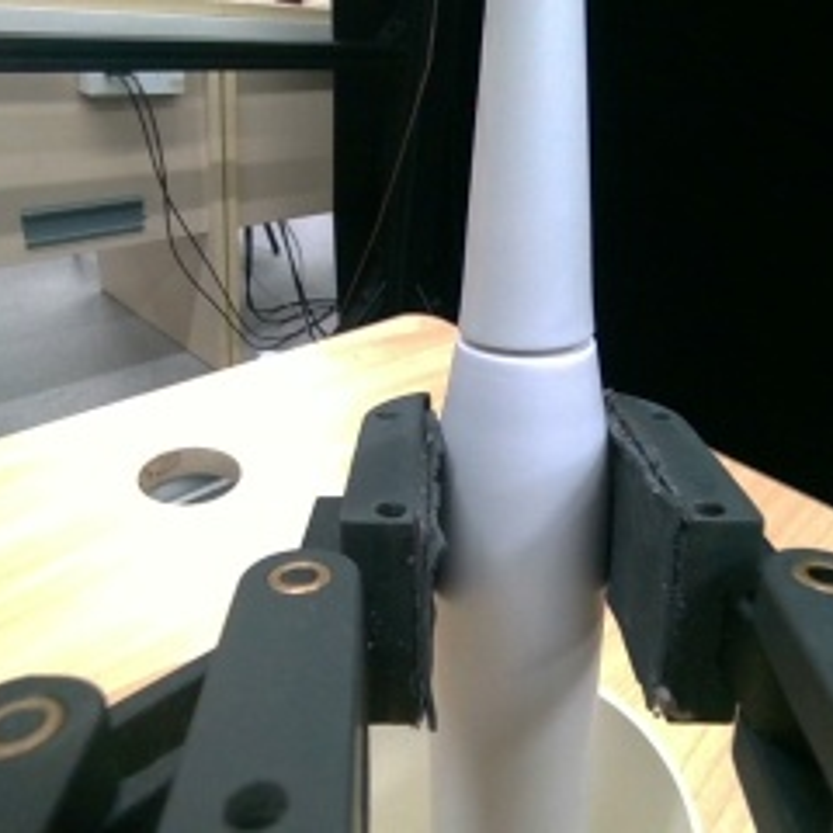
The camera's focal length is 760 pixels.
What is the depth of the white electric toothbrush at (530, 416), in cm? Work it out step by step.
Real size ≈ 2.0 cm
Edges: (446, 414), (602, 419)
Apparent size = √((602 − 446)² + (419 − 414)²) = 156 px
Depth = focal length × real size ÷ apparent size = 760 × 2.0 ÷ 156 = 9.7 cm
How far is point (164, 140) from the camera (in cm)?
133.7
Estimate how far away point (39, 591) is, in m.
0.298
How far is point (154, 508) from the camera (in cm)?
34.8
